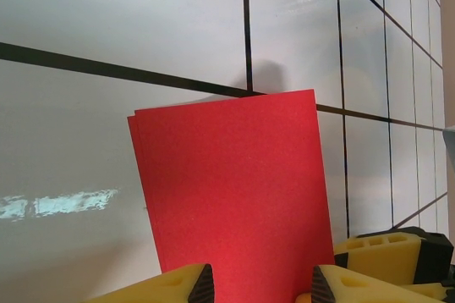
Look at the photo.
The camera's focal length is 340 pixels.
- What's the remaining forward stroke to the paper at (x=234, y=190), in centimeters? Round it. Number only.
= 4
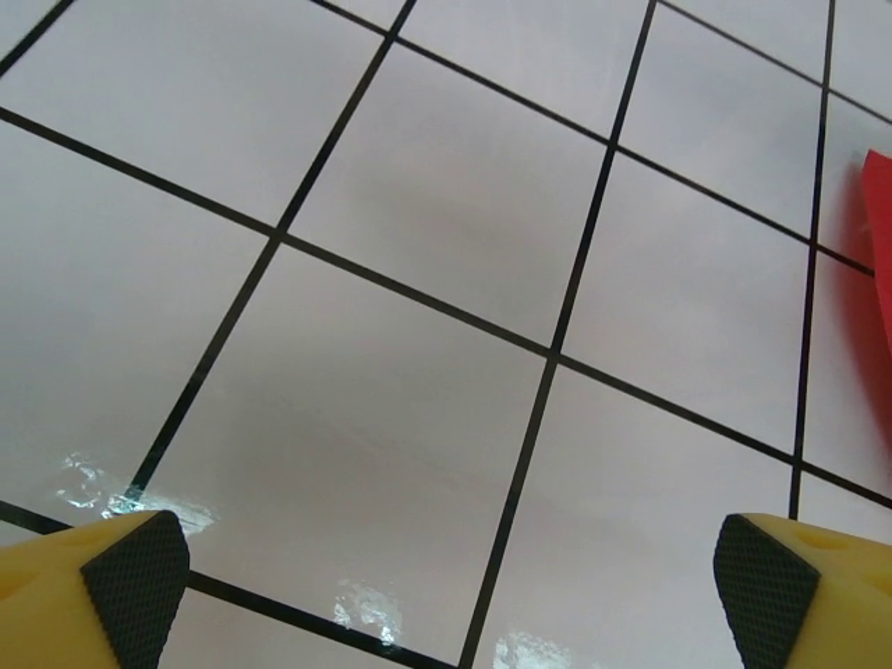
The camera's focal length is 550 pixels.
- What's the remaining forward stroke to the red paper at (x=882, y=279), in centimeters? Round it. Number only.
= 15
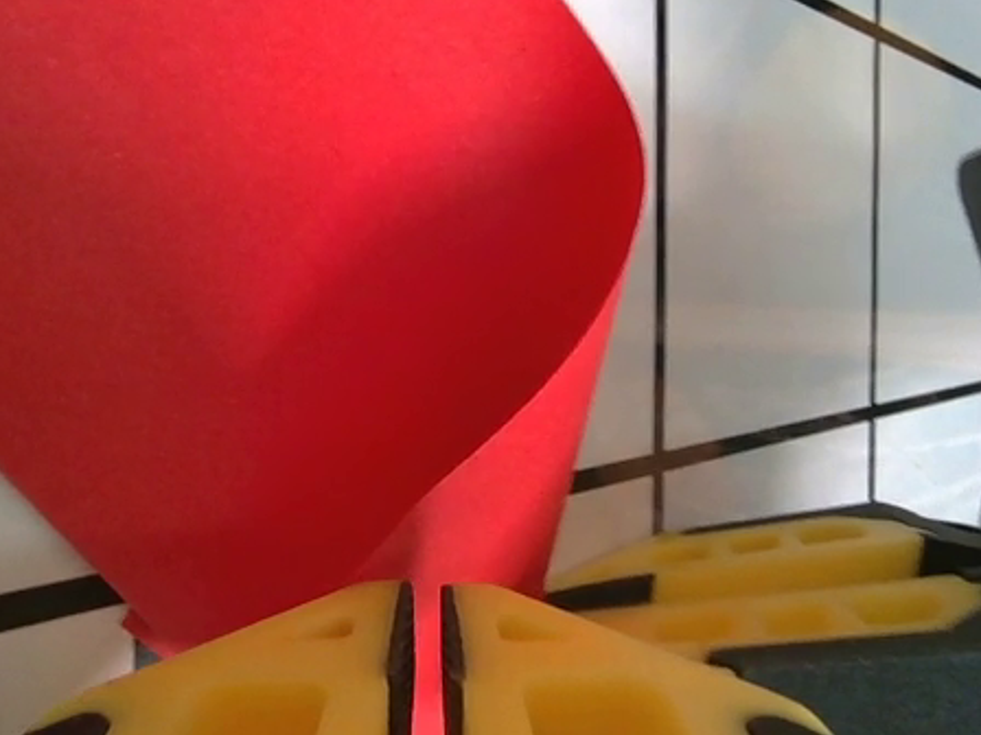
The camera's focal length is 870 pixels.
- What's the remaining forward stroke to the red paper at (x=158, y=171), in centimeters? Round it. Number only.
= 2
